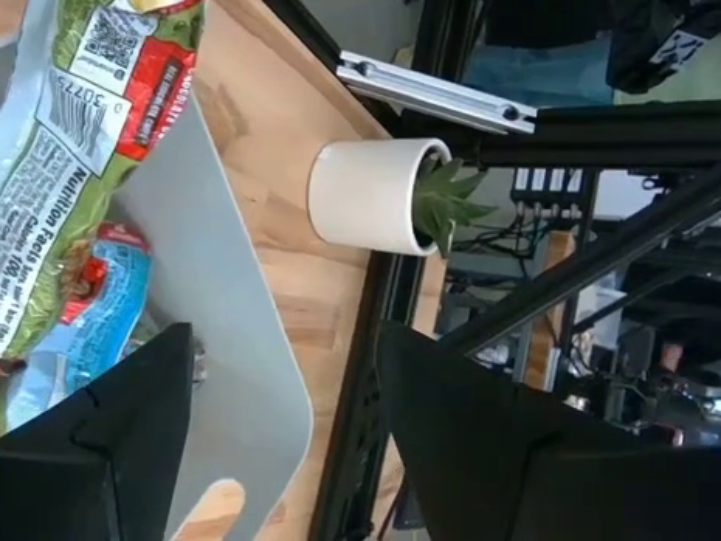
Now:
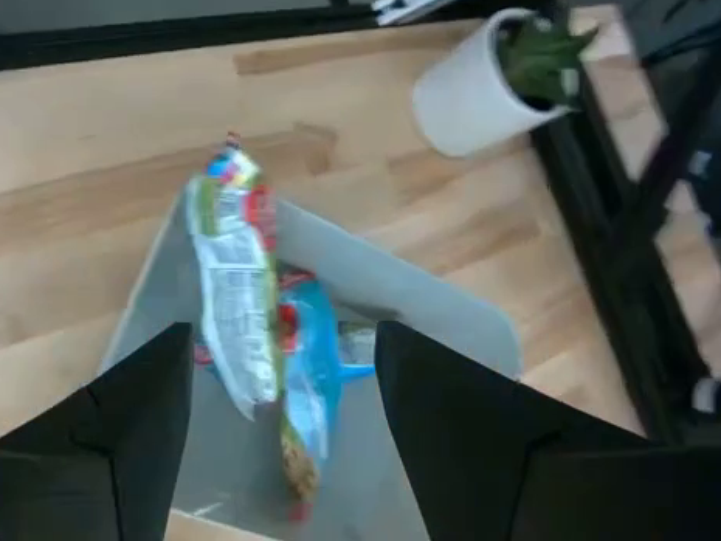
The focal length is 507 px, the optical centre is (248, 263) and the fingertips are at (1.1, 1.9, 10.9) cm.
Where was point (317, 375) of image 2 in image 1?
[79, 370]
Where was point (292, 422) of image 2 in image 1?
[8, 413]
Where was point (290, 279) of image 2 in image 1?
[121, 235]
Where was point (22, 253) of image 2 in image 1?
out of view
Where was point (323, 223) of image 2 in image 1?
[223, 180]
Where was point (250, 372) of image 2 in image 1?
out of view
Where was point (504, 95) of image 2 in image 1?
[406, 209]
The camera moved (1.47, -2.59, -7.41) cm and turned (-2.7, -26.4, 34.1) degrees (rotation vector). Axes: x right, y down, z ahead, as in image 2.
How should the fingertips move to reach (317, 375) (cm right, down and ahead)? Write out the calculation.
In image 1: (79, 370)
Lens distortion: small
With the camera's turn undone = (79, 370) rotated by (2.7, 26.4, -34.1) degrees = (386, 351)
Shift in x = 386 − 317 = 69 px
Pixels from centre = 386 − 248 = 138 px
Depth = (focal length × move right − pixels from centre × move ahead) ÷ shift = (507 × 1.47 − 138 × (-7.41)) ÷ 69 = (745.29 − (-1022.58)) ÷ 69 = 1767.87 ÷ 69 = 25.6 cm
Right of the camera = (x − centre x) × depth ÷ focal length = (317 − 248) × 25.6 ÷ 507 = 3.5 cm
Down from the camera = (y − centre y) × depth ÷ focal length = (375 − 263) × 25.6 ÷ 507 = 5.7 cm
Offset = (right, down, depth) − fingertips = (3.5, 5.7, 25.6) − (1.1, 1.9, 10.9) = (2.4, 3.8, 14.7) cm
Would the fingertips close on that exact spot? no
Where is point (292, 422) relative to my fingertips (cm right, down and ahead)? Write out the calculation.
In image 1: (8, 413)
Lens distortion: small
With the camera's turn undone = (8, 413) rotated by (2.7, 26.4, -34.1) degrees = (353, 415)
Shift in x = 353 − 292 = 61 px
Pixels from centre = 353 − 248 = 105 px
Depth = (focal length × move right − pixels from centre × move ahead) ÷ shift = (507 × 1.47 − 105 × (-7.41)) ÷ 61 = (745.29 − (-778.05)) ÷ 61 = 1523.34 ÷ 61 = 25.0 cm
Right of the camera = (x − centre x) × depth ÷ focal length = (292 − 248) × 25.0 ÷ 507 = 2.2 cm
Down from the camera = (y − centre y) × depth ÷ focal length = (422 − 263) × 25.0 ÷ 507 = 7.8 cm
Offset = (right, down, depth) − fingertips = (2.2, 7.8, 25.0) − (1.1, 1.9, 10.9) = (1.1, 5.9, 14.1) cm
Would the fingertips close on that exact spot? no
